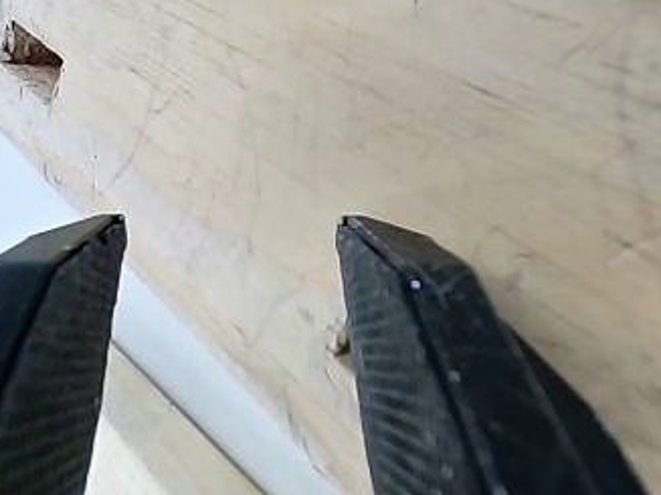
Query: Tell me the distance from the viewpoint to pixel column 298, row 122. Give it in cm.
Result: 11.0 centimeters
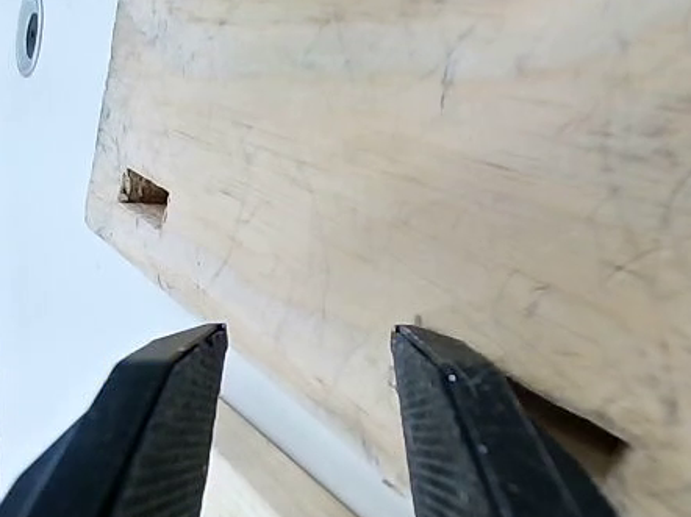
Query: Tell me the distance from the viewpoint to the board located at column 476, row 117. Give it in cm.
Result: 9.3 centimeters
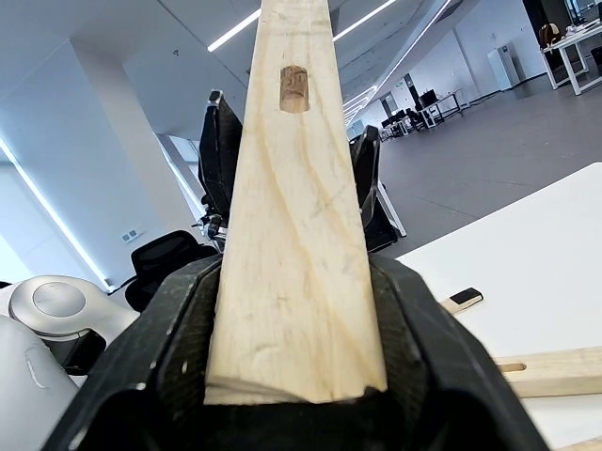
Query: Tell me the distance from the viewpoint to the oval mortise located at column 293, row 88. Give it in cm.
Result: 11.0 centimeters
